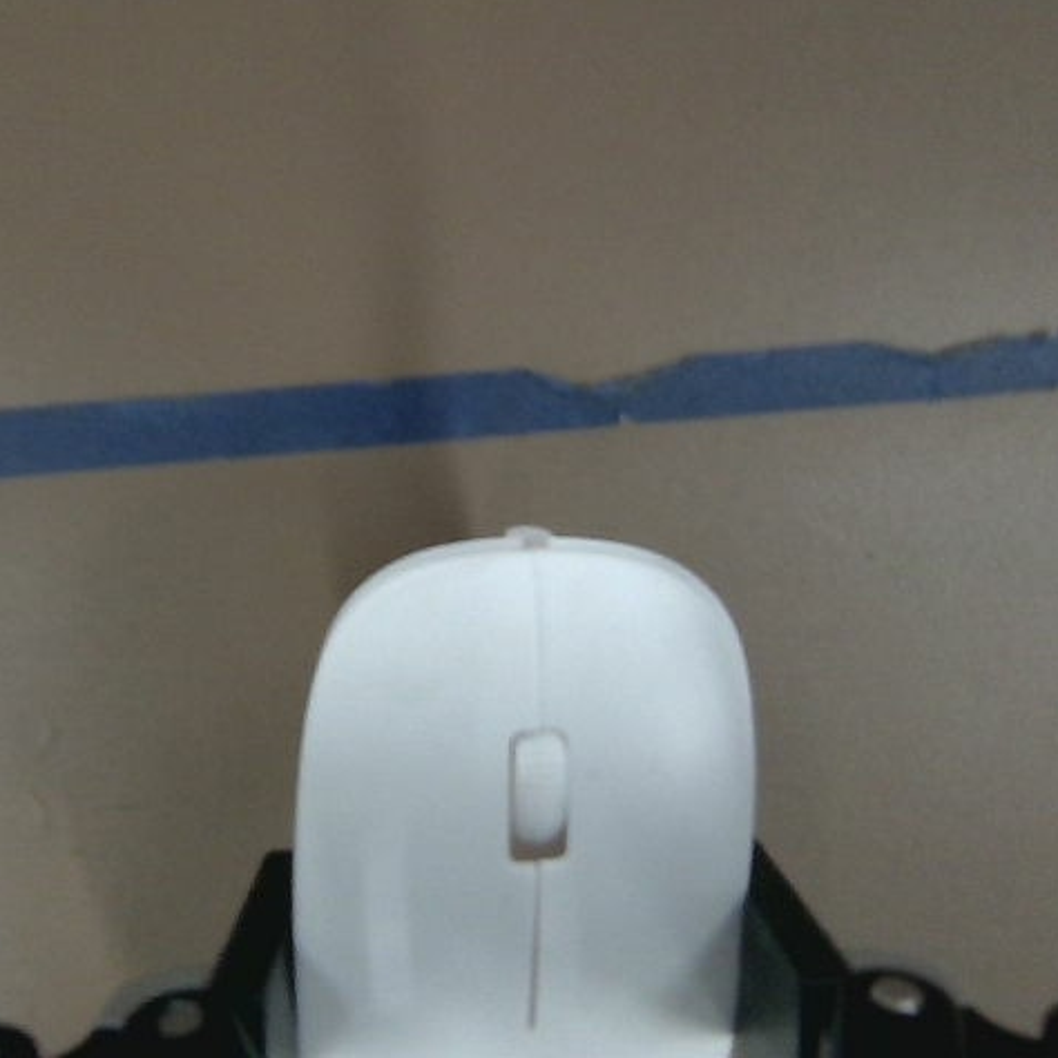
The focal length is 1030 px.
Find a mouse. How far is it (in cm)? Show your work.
Position in the image: (523, 840)
Endpoints: (297, 792), (753, 792)
Size in pixels = 753 - 297 = 456 px
True size ≈ 5.8 cm
Distance = focal length · true size / size in pixels = 1030 · 5.8 / 456 = 13.1 cm
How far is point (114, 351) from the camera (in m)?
0.15
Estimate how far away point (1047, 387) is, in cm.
16.3
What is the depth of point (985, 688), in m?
0.18
